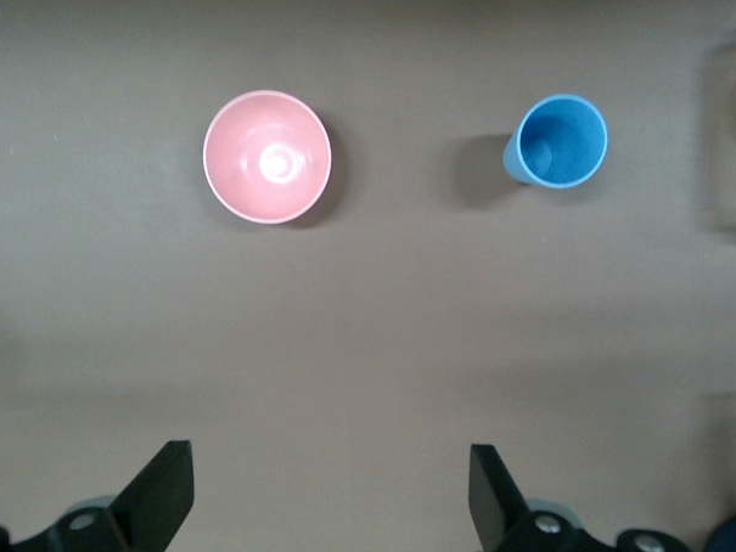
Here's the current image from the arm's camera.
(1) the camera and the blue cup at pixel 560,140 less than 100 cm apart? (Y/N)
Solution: Y
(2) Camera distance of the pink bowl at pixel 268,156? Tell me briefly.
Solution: The camera is separated from the pink bowl at pixel 268,156 by 53 cm.
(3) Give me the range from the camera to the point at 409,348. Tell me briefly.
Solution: Measured from the camera, the point at 409,348 is 56 cm away.
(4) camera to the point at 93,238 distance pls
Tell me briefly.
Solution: Along the camera's viewing axis, the point at 93,238 is 56 cm out.
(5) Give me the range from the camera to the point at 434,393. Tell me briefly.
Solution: The point at 434,393 appears at a camera distance of 57 cm.
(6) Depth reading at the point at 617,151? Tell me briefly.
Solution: From the lens, the point at 617,151 is about 53 cm away.
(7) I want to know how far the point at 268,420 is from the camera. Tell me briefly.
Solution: The z-distance from the camera to the point at 268,420 is 58 cm.
